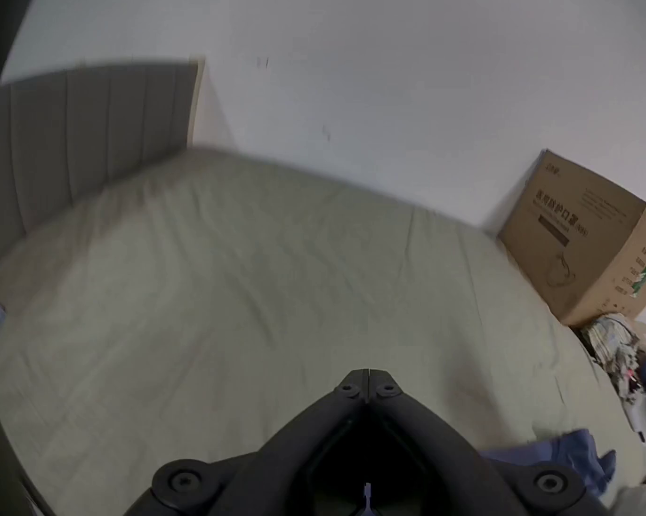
Going straight from the surface at <350, 169> to the surface at <417, 259> covers 54 cm.
In terms of distance to the camera, between the surface at <417, 259> and the surface at <227, 109> the larger belongs to the surface at <227, 109>.
The surface at <328, 223> sits 70 cm from the camera.
From the viewpoint of this photo, the surface at <330, 49> is 79 cm away.
Of the surface at <222, 196> and the surface at <350, 169>, the camera is farther from the surface at <350, 169>.
